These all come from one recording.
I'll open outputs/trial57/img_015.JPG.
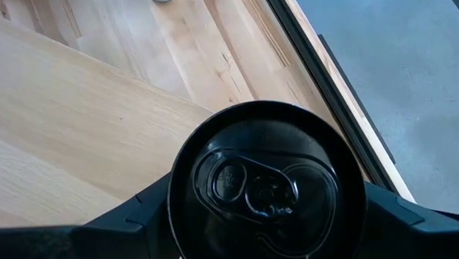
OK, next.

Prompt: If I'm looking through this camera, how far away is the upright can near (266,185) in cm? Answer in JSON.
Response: {"estimate_cm": 7.2}

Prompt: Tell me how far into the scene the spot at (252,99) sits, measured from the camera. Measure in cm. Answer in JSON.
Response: {"estimate_cm": 38.7}

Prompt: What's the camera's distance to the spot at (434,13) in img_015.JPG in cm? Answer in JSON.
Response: {"estimate_cm": 132.8}

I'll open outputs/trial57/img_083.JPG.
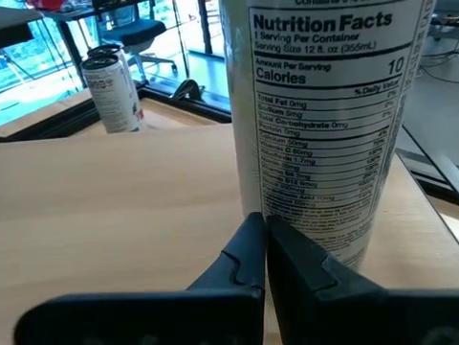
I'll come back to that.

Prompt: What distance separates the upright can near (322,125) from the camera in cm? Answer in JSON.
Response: {"estimate_cm": 8.3}

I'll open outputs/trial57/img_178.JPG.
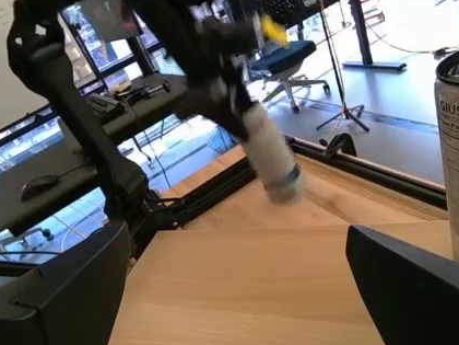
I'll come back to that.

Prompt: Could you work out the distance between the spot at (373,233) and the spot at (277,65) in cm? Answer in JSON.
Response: {"estimate_cm": 309.7}

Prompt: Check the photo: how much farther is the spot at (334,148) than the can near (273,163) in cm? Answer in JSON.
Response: {"estimate_cm": 18.4}

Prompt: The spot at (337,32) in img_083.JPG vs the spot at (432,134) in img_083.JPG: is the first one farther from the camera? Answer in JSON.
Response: {"estimate": false}

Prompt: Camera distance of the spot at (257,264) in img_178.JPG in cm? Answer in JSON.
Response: {"estimate_cm": 35.0}

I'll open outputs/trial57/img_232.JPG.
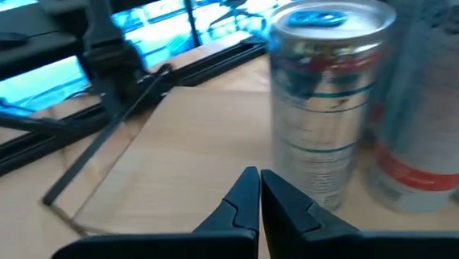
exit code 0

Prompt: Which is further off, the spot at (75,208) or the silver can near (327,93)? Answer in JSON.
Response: {"estimate": "spot at (75,208)"}

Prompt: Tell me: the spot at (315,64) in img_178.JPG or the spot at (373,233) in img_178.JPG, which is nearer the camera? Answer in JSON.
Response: {"estimate": "spot at (373,233) in img_178.JPG"}

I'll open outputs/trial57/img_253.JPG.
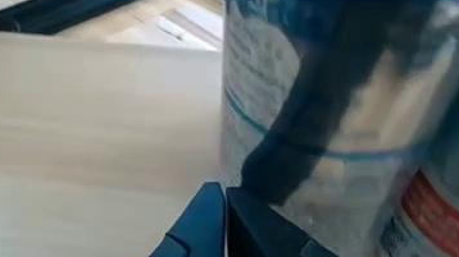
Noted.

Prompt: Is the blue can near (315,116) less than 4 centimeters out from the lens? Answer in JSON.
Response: {"estimate": false}

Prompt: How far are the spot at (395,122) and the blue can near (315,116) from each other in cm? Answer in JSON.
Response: {"estimate_cm": 1.8}

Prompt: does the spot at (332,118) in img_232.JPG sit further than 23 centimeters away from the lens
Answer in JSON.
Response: {"estimate": false}

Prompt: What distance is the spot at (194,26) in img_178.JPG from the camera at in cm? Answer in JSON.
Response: {"estimate_cm": 41.9}

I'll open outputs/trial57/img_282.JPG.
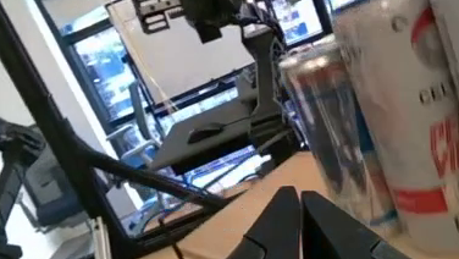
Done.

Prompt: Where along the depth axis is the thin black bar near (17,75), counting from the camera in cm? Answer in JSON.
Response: {"estimate_cm": 71.8}

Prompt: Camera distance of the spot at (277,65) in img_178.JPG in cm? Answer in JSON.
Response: {"estimate_cm": 302.9}

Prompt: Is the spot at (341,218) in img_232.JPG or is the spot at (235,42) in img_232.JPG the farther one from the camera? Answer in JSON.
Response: {"estimate": "spot at (235,42) in img_232.JPG"}

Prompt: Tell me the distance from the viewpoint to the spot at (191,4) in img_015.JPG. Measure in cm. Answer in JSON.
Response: {"estimate_cm": 42.5}

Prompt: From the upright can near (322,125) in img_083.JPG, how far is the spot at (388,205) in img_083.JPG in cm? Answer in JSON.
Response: {"estimate_cm": 14.1}

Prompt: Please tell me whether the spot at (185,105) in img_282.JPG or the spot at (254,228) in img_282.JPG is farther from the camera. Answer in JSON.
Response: {"estimate": "spot at (185,105) in img_282.JPG"}

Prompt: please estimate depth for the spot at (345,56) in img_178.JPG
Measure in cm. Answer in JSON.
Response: {"estimate_cm": 362.4}

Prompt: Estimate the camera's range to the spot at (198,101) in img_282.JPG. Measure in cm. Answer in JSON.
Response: {"estimate_cm": 364.6}

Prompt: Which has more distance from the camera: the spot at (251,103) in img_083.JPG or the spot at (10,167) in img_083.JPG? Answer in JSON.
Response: {"estimate": "spot at (10,167) in img_083.JPG"}

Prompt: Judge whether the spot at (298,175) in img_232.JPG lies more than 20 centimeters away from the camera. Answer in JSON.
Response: {"estimate": false}

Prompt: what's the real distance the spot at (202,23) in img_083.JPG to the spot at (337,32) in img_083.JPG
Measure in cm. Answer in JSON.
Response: {"estimate_cm": 358.4}

